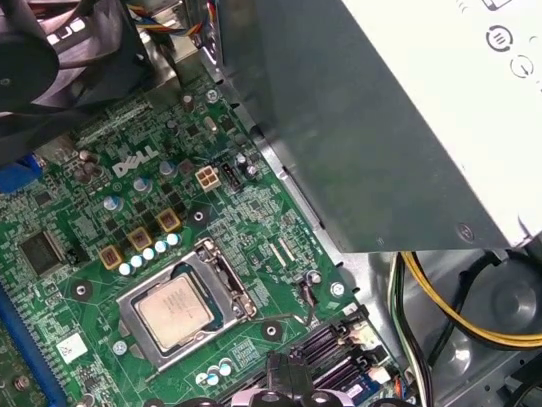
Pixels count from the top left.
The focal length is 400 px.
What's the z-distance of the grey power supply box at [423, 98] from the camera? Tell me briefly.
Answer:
Approximately 8.9 cm.
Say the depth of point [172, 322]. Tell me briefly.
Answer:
It's roughly 20.7 cm from the lens.
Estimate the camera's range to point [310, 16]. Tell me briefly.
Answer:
10.8 cm from the camera.
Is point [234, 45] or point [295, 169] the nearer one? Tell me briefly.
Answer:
Point [234, 45], it seems.
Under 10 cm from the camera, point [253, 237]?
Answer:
No.
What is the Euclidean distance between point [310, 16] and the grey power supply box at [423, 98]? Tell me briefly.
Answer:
Around 4.1 cm, point to point.
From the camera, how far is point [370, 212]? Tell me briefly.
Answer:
Maybe 15.2 cm.
